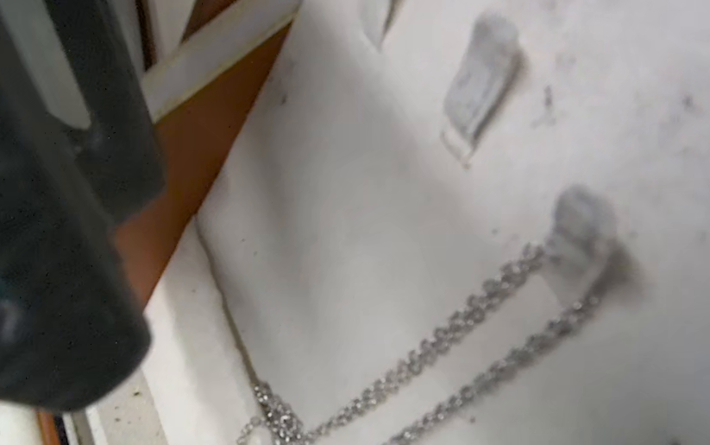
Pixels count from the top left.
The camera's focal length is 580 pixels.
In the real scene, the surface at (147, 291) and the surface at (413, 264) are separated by 95 mm, point to point.
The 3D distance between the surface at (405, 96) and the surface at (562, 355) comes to 45 mm.
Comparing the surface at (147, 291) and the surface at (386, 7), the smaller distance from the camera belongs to the surface at (386, 7).
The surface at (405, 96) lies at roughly 100 mm from the camera.
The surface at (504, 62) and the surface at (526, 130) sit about 9 mm from each other.
